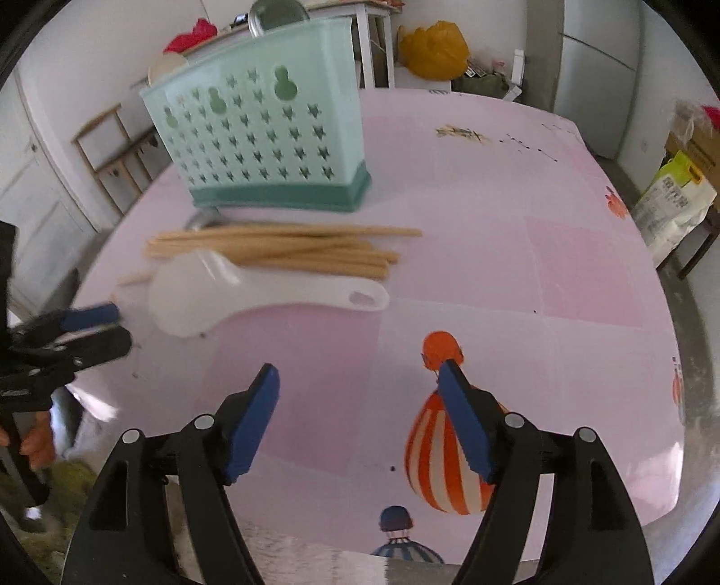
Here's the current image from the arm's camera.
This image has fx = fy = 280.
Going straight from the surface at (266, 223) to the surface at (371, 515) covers 211 millimetres.
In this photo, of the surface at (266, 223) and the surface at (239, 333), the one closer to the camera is the surface at (239, 333).
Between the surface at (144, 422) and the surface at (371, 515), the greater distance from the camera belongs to the surface at (144, 422).
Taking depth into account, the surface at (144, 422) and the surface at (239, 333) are 94 millimetres apart.
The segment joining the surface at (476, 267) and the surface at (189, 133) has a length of 248 millimetres.
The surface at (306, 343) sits 149 millimetres from the camera.
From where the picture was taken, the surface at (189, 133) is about 172 millimetres away.
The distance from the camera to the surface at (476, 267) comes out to 165 millimetres.
